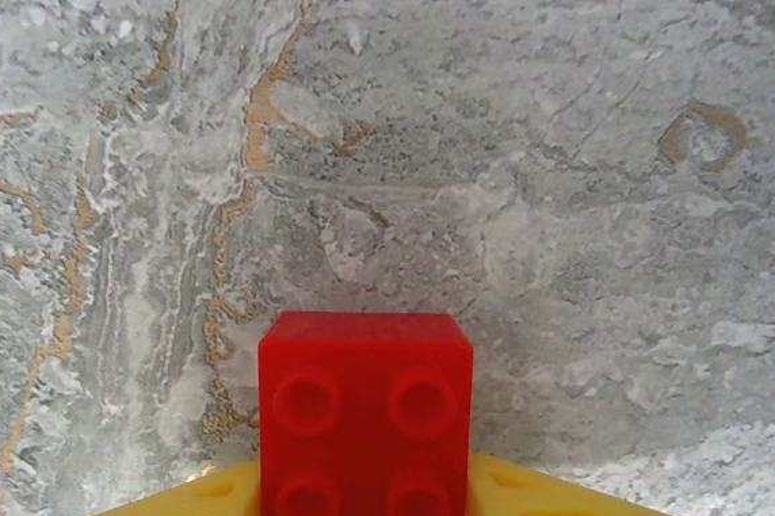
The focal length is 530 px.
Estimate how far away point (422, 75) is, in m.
0.088
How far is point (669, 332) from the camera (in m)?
0.096
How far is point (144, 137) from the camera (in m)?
0.091
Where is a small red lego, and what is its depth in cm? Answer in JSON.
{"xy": [365, 393], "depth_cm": 7.7}
